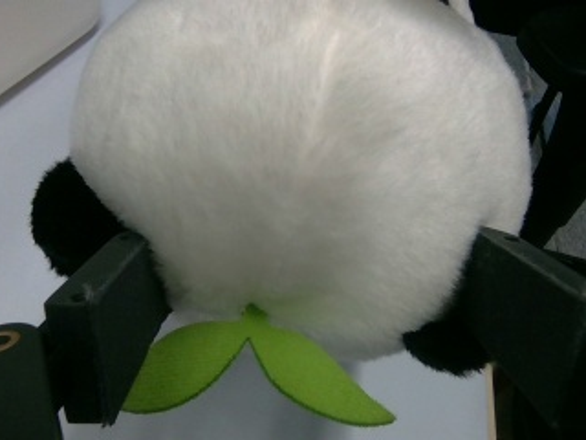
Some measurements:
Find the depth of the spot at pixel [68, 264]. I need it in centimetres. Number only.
9.8

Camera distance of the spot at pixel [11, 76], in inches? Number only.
10.0

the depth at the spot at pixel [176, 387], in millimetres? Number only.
80

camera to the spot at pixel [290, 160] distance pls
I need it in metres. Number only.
0.075

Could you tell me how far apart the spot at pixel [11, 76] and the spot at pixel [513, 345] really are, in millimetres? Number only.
312

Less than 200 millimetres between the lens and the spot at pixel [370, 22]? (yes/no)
Yes.

